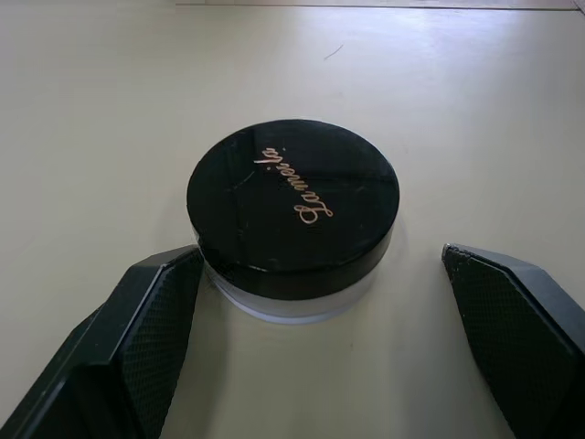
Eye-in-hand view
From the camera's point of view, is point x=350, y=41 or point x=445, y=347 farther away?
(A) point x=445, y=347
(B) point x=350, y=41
B
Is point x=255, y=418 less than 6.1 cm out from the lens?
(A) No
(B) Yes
A
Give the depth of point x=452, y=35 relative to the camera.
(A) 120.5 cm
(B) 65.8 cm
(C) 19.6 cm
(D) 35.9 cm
C
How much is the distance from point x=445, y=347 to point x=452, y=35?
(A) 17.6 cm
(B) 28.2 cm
A
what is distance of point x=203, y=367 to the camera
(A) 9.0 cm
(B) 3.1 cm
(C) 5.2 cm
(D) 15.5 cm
A
